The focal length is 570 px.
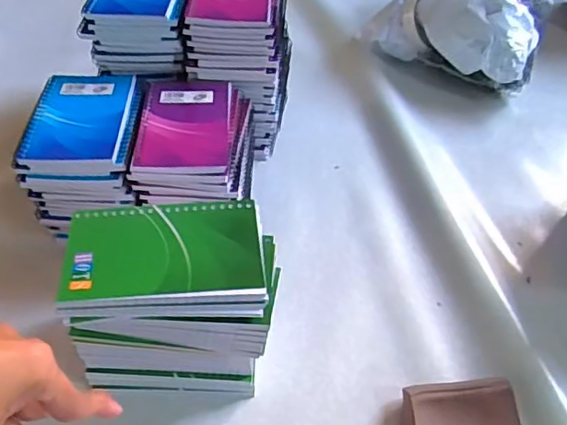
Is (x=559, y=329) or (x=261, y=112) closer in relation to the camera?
(x=559, y=329)

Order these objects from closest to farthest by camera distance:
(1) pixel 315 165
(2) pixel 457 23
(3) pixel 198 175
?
1. (3) pixel 198 175
2. (1) pixel 315 165
3. (2) pixel 457 23

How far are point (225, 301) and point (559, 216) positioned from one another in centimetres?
42.3

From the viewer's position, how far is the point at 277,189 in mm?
638

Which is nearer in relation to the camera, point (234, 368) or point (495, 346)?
point (234, 368)

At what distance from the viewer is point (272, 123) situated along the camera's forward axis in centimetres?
64.3

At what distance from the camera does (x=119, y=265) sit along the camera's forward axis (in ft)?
1.219

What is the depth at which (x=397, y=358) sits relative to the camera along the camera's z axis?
492mm

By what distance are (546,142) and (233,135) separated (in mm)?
426

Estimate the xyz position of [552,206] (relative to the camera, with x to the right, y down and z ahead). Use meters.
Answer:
(0.294, -0.006, 0.630)

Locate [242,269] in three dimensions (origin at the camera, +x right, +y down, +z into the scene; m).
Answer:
(-0.028, 0.038, 0.374)

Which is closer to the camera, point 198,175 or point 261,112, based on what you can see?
point 198,175

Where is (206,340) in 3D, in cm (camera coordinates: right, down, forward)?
(-5.2, 8.5, 37.7)

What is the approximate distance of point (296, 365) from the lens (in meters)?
0.477

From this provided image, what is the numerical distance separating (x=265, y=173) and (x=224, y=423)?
300 mm

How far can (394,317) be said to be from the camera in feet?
1.706

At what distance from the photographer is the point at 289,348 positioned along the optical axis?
0.489 metres

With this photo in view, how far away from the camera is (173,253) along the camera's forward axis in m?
0.381

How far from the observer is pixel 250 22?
1.821ft

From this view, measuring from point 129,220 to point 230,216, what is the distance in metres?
0.071

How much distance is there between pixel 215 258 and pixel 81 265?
3.42 inches

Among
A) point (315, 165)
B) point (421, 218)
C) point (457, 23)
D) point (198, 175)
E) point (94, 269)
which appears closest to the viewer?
point (94, 269)

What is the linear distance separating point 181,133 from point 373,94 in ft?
1.116
